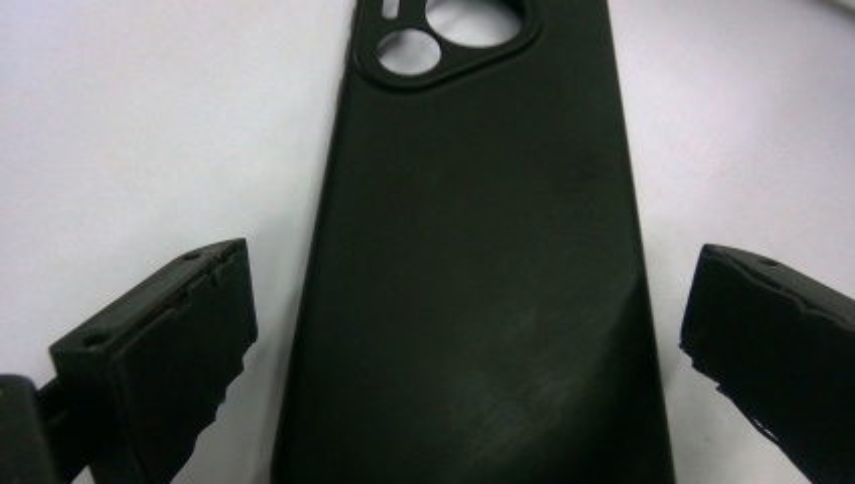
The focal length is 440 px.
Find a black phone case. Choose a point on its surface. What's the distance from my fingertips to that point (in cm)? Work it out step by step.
Where the fingertips would meet: pixel (464, 271), depth ≈ 11.4 cm
Black phone case: pixel (472, 372), depth ≈ 8.8 cm
Forward = object depth − fingertip depth = 8.8 − 11.4 = -2.6 cm
Right of the fingertips ≈ 0.0 cm
Down from the fingertips ≈ 1.9 cm
Total distance = √(forward² + right² + down²) = √((-2.6)² + 0.0² + 1.9²) = 3.2 cm
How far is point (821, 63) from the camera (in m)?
0.138
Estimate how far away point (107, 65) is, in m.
0.128
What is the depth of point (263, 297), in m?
0.103
